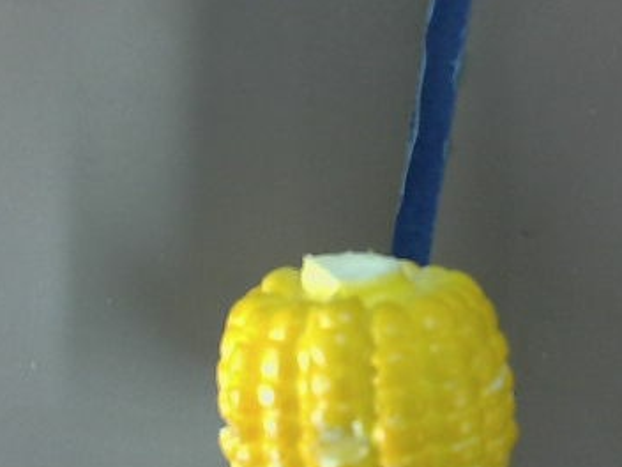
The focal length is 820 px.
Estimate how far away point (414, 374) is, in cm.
12.3
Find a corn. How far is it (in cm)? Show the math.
Position in the image: (363, 375)
Edge pixels: (230, 465), (506, 465)
Size in pixels = 506 - 230 = 276 px
Real size: about 4.4 cm
Distance from the camera = focal length * real size / size in pixels = 820 * 4.4 / 276 = 13.1 cm
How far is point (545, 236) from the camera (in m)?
0.205
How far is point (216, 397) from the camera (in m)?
0.207
